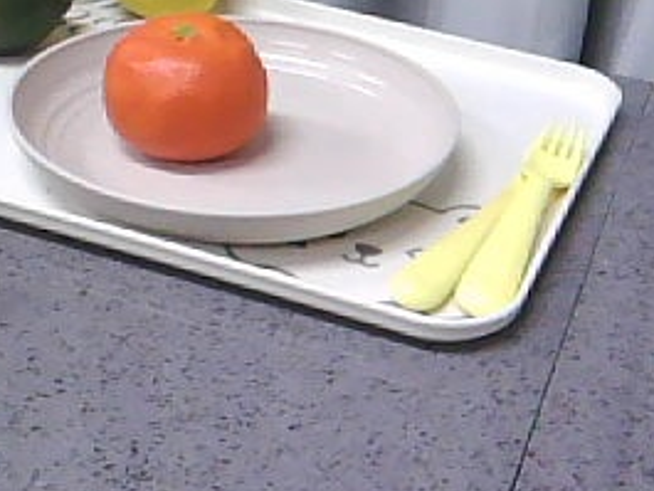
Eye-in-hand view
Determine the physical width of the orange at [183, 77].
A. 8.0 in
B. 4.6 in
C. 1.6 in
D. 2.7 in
D. 2.7 in
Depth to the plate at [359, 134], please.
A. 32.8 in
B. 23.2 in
B. 23.2 in
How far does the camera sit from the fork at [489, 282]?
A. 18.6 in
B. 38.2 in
A. 18.6 in
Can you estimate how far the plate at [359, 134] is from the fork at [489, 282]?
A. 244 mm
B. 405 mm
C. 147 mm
C. 147 mm
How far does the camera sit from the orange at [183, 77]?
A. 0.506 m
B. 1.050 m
A. 0.506 m
